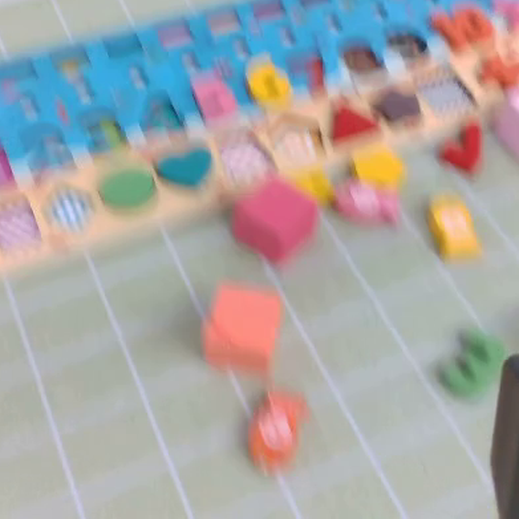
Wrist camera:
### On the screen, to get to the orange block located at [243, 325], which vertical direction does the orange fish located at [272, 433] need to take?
up

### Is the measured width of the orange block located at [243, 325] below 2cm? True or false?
false

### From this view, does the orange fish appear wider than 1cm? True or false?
true

